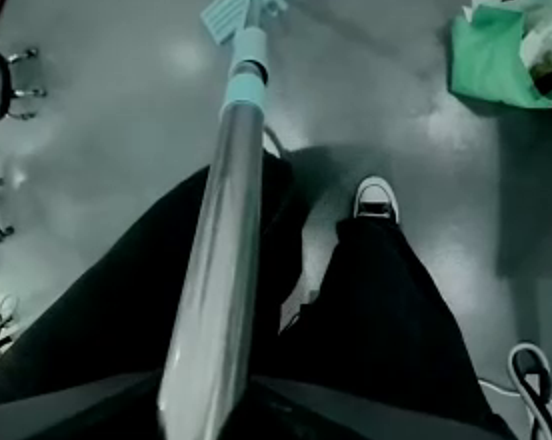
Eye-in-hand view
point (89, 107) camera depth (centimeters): 102.3
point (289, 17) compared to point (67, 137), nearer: point (289, 17)
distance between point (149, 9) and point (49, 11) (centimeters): 66.1
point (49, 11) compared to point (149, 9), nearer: point (149, 9)
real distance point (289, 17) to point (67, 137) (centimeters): 107.5
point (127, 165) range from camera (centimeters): 103.9
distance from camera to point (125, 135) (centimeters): 99.9
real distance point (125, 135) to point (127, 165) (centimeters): 11.6
